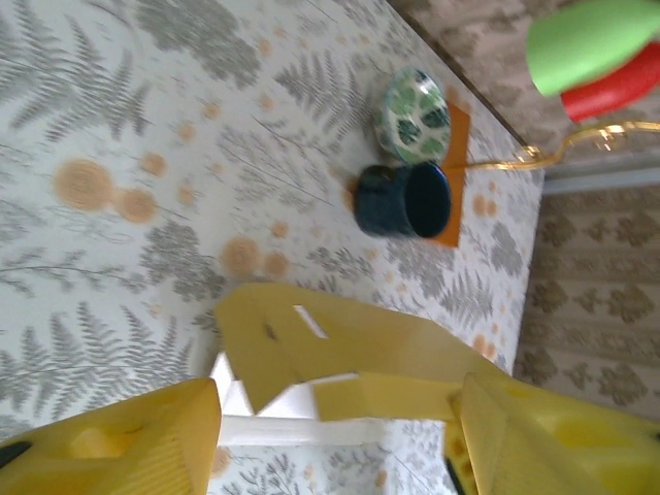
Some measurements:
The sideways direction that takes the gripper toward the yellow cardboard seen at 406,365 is right.
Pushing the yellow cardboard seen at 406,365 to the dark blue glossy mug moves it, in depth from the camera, farther
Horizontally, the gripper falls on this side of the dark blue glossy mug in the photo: left
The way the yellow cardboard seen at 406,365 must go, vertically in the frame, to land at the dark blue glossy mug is up.
